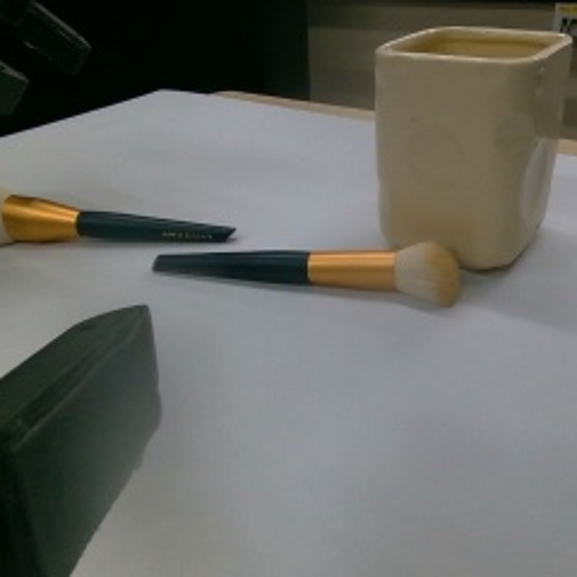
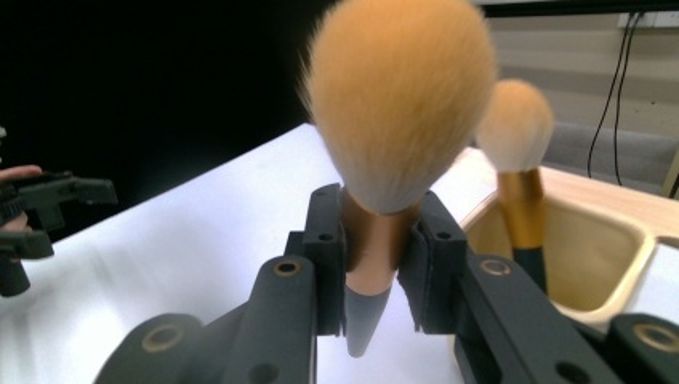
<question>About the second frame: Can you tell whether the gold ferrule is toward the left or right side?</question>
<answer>right</answer>
